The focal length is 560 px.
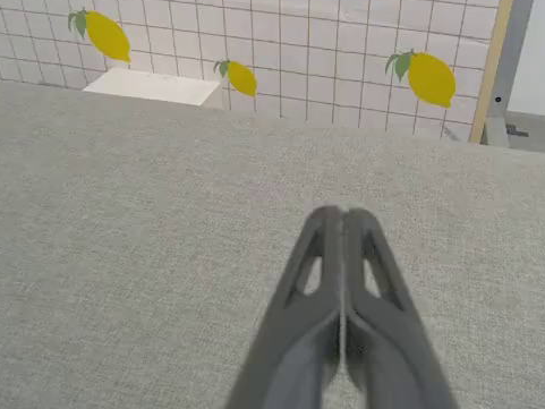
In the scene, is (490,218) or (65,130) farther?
(65,130)

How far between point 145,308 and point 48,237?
8.5 cm

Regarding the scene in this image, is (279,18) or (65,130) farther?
(279,18)

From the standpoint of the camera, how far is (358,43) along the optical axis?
2.898 ft

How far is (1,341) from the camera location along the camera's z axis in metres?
0.278

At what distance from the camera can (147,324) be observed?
0.283 metres

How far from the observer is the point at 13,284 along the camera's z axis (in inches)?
12.03

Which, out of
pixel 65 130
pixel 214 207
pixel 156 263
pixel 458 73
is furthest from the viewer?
pixel 458 73

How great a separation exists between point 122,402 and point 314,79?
0.767m

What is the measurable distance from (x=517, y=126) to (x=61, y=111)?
89.4cm

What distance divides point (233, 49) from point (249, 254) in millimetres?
703

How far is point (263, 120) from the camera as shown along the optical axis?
462 mm

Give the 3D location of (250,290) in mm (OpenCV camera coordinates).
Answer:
(-10, 45, 299)

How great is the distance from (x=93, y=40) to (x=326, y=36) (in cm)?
43.6

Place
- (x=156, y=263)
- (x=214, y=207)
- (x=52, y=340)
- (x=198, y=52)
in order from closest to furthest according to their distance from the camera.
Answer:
(x=52, y=340)
(x=156, y=263)
(x=214, y=207)
(x=198, y=52)

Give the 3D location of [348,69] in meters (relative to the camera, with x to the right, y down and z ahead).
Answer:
(0.129, -0.224, 0.915)

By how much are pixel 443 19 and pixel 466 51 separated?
0.062 m

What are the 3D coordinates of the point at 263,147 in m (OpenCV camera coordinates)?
(-0.005, -0.042, 0.420)

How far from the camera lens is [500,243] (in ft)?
1.076

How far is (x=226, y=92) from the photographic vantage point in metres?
1.012

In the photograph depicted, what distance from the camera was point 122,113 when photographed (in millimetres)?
467

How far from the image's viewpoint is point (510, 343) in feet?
0.875
